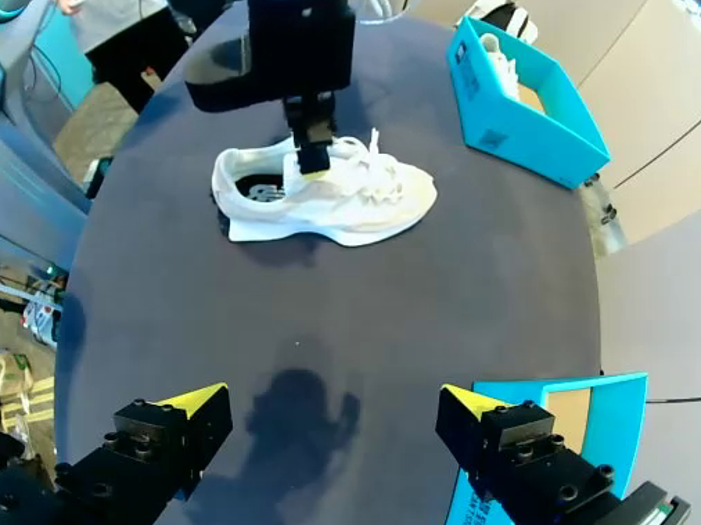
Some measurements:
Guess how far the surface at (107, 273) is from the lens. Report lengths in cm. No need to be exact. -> 33cm
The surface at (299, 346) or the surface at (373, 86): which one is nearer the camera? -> the surface at (299, 346)
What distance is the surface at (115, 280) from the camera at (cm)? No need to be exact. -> 32cm
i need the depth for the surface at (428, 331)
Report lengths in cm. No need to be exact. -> 37cm
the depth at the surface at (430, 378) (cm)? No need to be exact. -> 35cm
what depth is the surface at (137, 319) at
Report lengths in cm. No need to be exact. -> 32cm
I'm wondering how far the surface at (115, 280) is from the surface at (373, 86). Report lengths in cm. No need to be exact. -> 57cm
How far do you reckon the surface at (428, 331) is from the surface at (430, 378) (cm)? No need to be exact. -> 6cm
